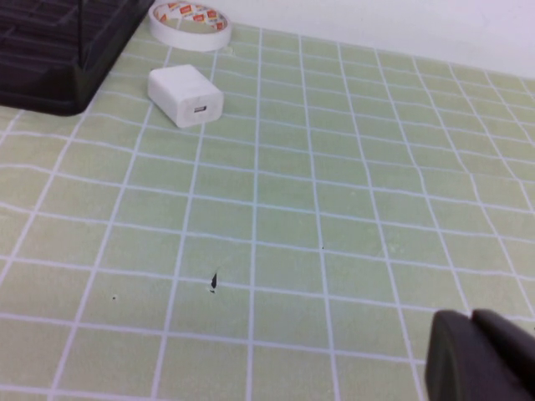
the white charger at 180,91 how wide
Answer in meters. Reply in plain English.
0.065 m or so.
